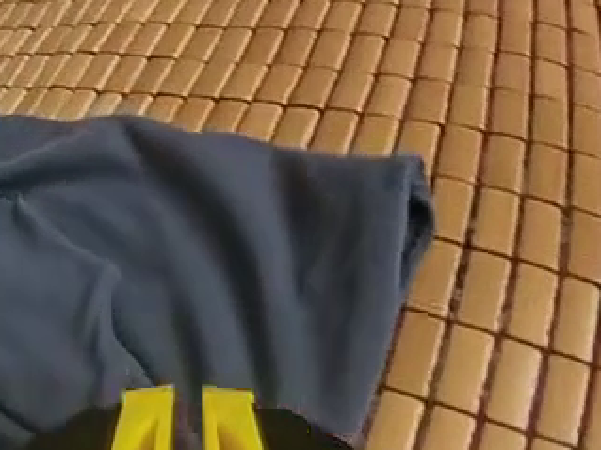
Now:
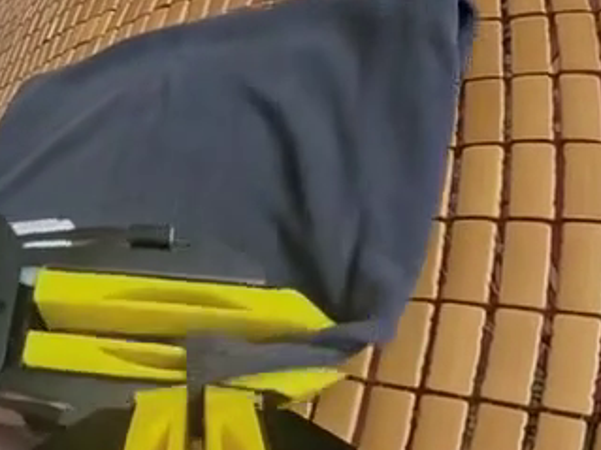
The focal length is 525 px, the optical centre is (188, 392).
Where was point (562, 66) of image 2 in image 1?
[507, 328]
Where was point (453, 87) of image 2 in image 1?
[388, 315]
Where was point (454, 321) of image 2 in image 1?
out of view
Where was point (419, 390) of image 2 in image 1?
out of view
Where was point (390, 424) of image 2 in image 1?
out of view
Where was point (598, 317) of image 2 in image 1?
out of view
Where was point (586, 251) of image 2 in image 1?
out of view
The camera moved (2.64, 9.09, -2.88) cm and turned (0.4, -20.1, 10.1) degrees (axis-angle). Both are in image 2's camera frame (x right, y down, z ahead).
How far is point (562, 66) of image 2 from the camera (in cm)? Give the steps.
Match in image 1: (507, 328)
Lens distortion: too large to triangulate
Depth by eye: about 17.5 cm
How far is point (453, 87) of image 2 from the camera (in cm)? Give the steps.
Match in image 1: (388, 315)
Lens distortion: too large to triangulate
Depth by eye: about 19.9 cm
